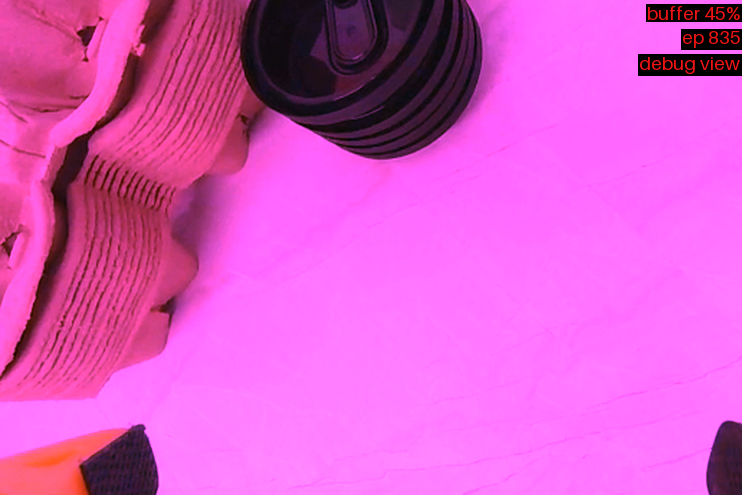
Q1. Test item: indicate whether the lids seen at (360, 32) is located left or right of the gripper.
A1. Left

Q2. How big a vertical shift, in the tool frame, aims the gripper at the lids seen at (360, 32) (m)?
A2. 0.047 m up

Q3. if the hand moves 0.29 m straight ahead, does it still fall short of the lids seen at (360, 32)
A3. Nope

